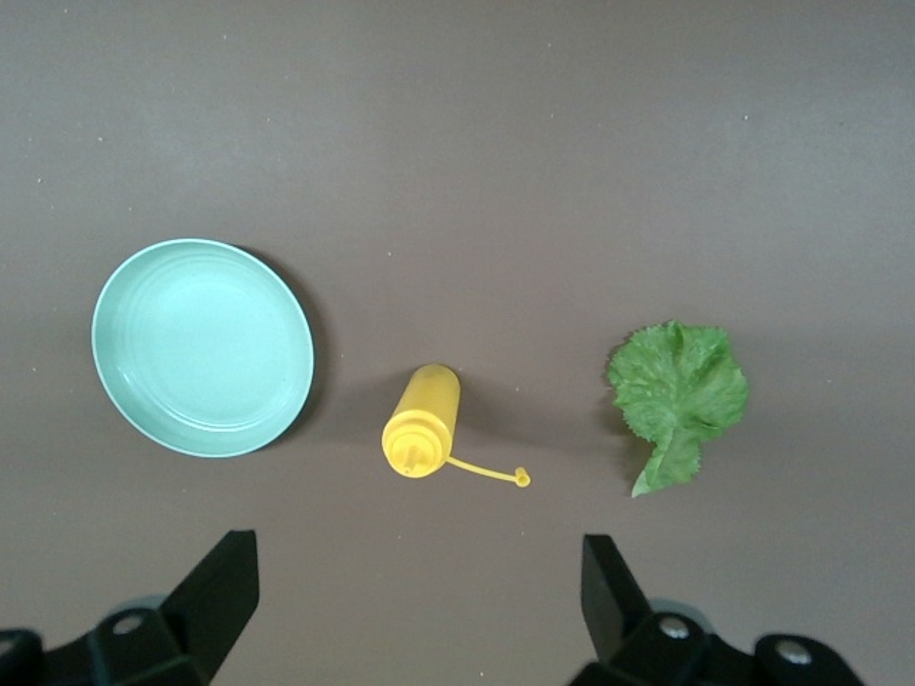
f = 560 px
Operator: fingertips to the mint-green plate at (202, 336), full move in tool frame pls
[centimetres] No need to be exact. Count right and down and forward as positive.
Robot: -22, -3, +35
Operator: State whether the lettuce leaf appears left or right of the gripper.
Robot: right
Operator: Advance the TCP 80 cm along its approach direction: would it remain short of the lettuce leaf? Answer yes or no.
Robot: No.
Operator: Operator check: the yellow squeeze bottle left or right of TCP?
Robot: left
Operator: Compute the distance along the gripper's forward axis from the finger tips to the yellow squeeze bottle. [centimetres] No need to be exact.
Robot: 20
